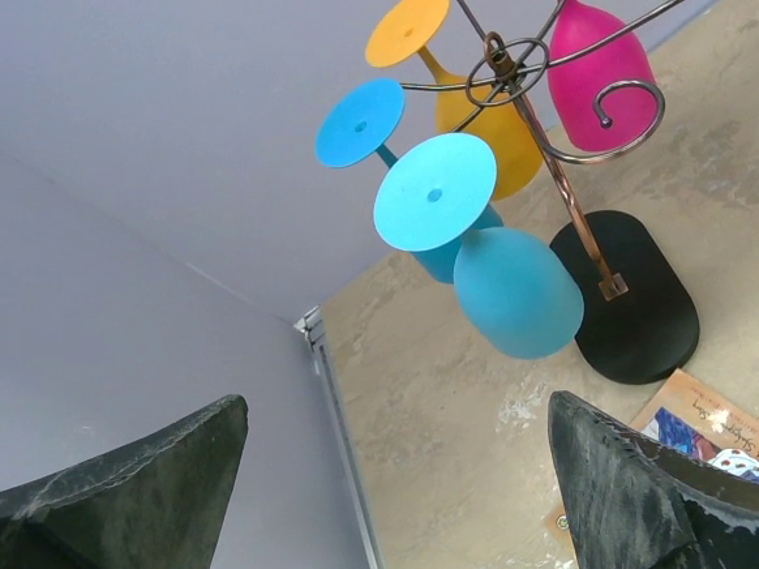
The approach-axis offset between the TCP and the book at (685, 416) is 16.3 cm.
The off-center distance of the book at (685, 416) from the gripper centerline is 25.1 cm right.
